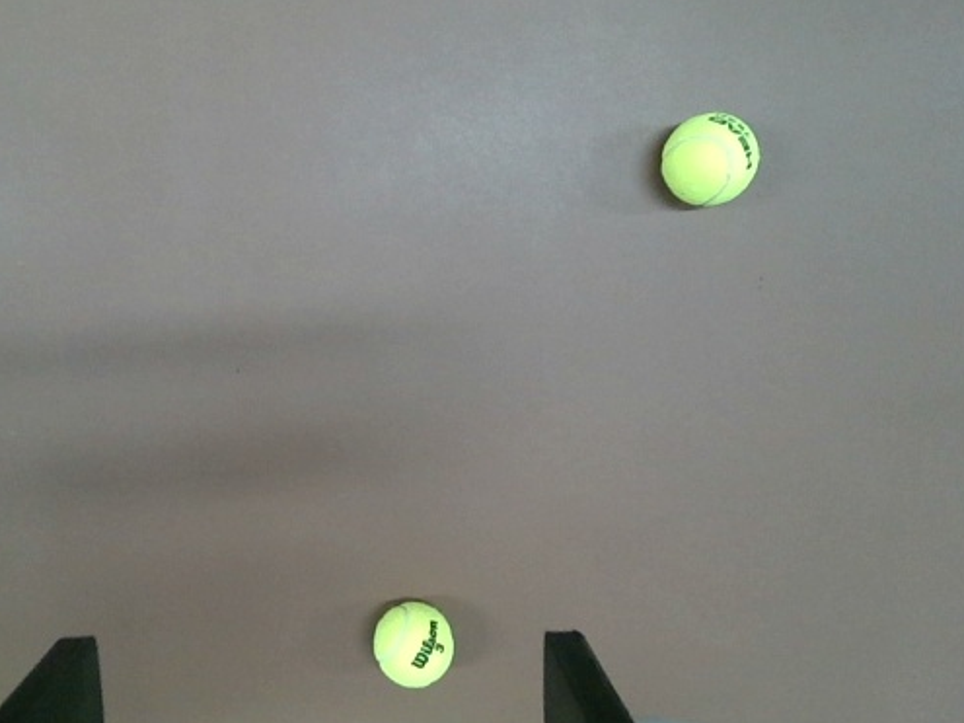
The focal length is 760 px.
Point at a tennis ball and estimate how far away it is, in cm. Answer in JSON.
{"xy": [711, 156], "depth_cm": 53.5}
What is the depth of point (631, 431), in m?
0.64
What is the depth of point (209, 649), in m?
0.69
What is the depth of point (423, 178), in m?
0.60
